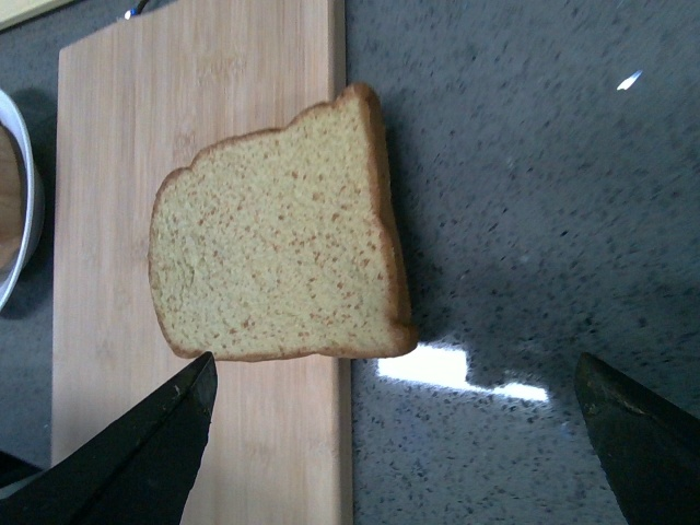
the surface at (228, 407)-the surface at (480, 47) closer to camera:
the surface at (480, 47)
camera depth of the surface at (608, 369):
0.09 meters
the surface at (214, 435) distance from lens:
0.23 meters
